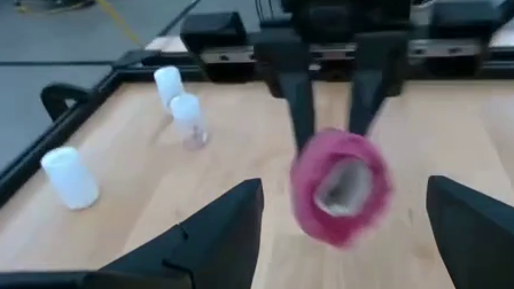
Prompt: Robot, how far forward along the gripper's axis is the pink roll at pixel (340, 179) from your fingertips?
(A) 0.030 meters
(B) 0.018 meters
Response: A

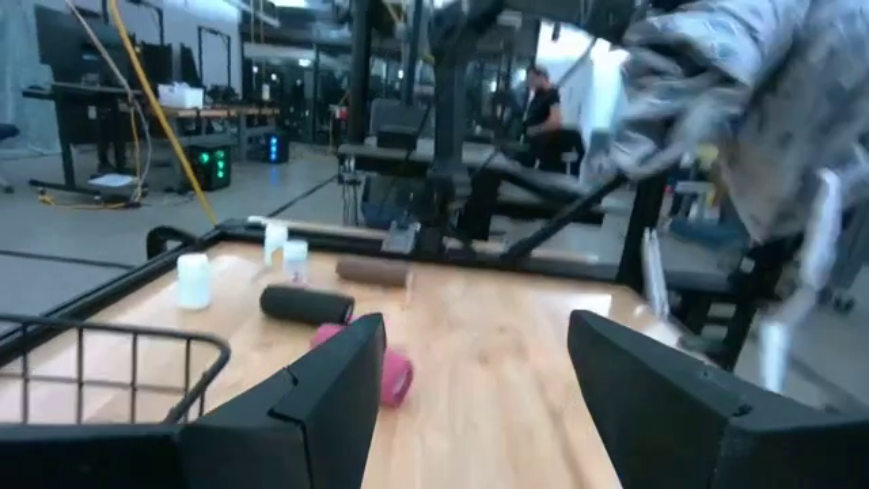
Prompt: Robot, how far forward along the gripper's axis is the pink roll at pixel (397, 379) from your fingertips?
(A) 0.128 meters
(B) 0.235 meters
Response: B

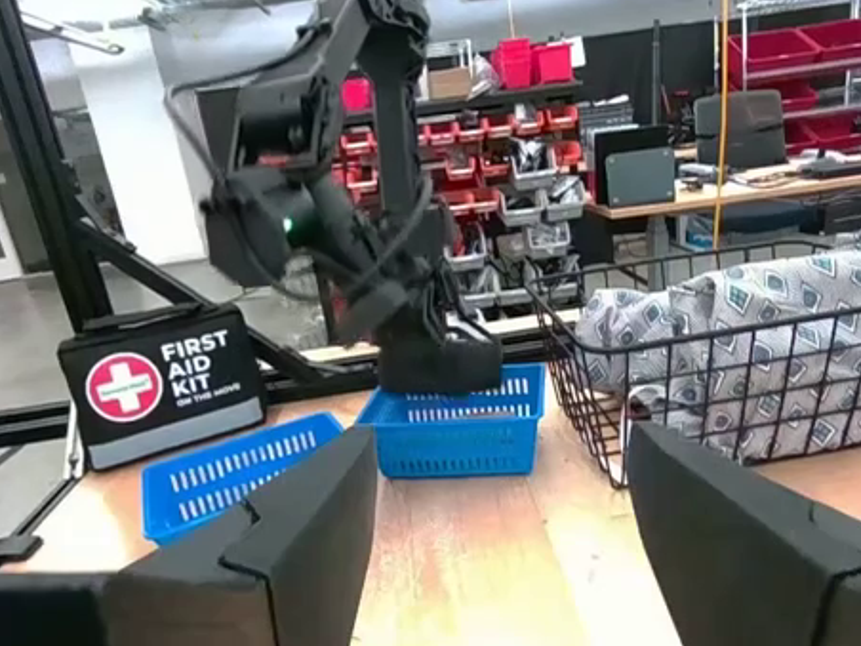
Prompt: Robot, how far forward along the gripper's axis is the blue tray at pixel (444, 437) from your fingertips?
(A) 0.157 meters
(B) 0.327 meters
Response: B

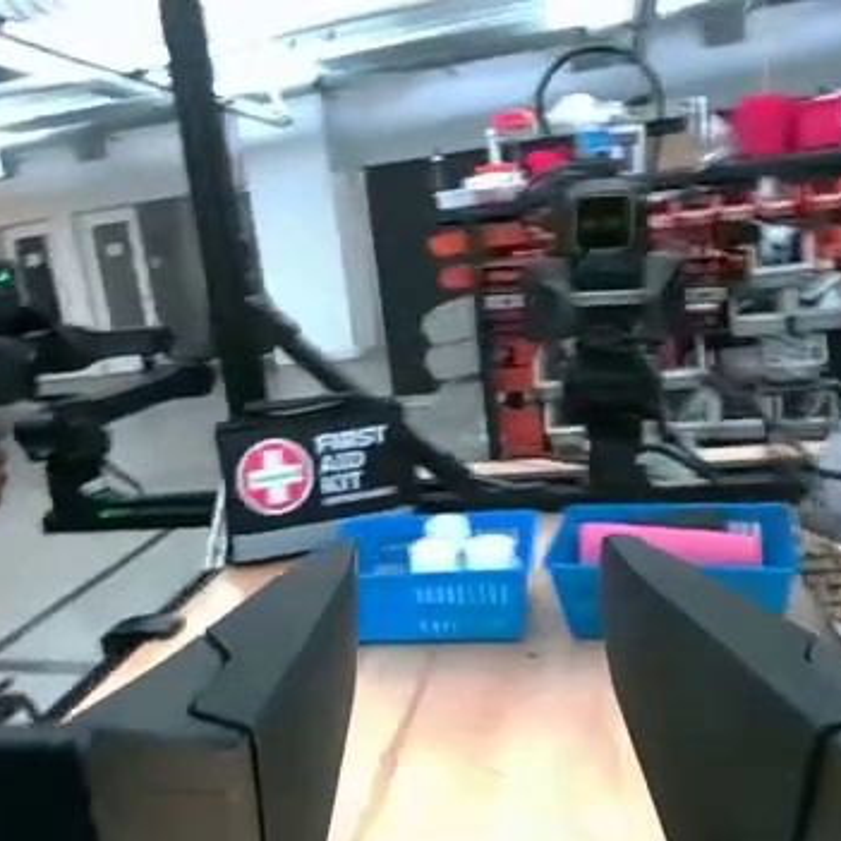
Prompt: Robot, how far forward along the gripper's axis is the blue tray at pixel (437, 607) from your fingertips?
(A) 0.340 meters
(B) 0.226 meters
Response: A

